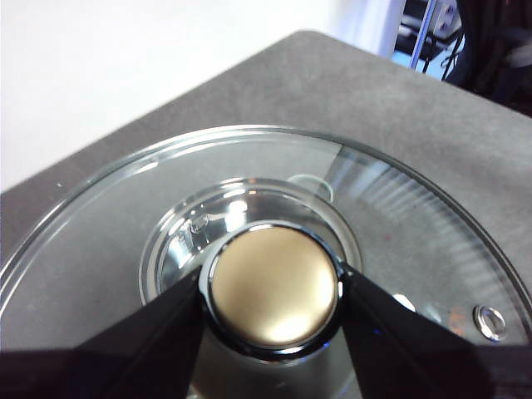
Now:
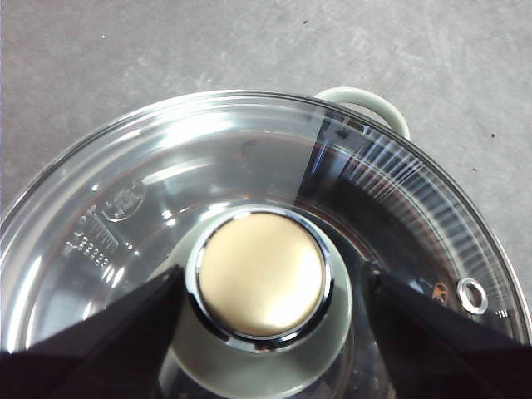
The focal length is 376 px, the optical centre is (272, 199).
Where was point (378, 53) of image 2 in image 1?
hidden
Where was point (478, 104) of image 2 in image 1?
hidden
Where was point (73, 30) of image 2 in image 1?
hidden
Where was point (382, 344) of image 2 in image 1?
on the gripper
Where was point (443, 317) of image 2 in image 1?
on the gripper
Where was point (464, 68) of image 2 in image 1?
hidden
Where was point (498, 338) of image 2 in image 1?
on the gripper
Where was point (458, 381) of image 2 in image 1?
on the gripper
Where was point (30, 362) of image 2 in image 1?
on the gripper
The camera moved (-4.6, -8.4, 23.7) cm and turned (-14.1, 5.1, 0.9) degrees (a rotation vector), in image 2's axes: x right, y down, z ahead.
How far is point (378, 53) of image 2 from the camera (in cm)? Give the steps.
Same point in image 1: hidden, so can't triangulate
Depth by eye ≈ 44.0 cm
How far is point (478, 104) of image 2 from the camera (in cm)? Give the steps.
Same point in image 1: hidden, so can't triangulate
Depth by eye ≈ 41.7 cm
